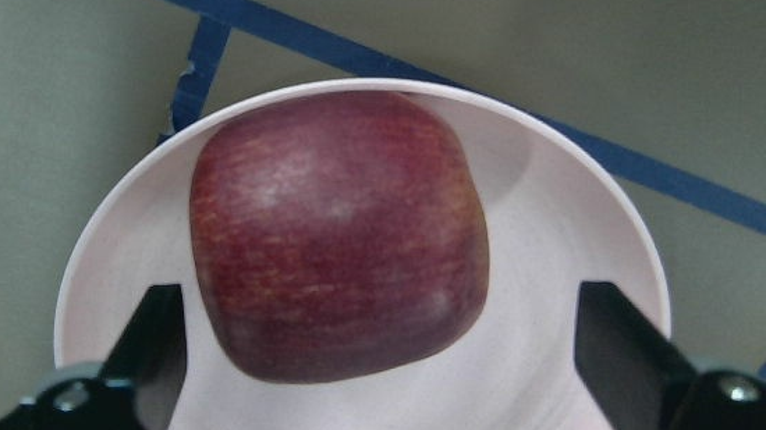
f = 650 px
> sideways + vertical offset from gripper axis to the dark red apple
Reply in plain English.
To aim the arm at the dark red apple, jog it 9 mm to the left and 24 mm up.
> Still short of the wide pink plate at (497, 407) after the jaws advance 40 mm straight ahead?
yes
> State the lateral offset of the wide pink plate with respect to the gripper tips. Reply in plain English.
To be in line with the wide pink plate, the fingertips should slide 48 mm to the right.
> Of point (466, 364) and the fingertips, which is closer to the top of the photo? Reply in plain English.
The fingertips are nearer the top of the photo than point (466, 364).
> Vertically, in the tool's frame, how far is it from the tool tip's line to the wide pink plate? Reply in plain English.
From the hand camera's perspective, the wide pink plate is offset from the gripper centerline by 75 mm down.
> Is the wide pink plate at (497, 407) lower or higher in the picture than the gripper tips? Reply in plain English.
The wide pink plate at (497, 407) is lower in the picture.
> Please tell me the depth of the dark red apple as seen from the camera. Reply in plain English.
The depth of the dark red apple is 136 mm.
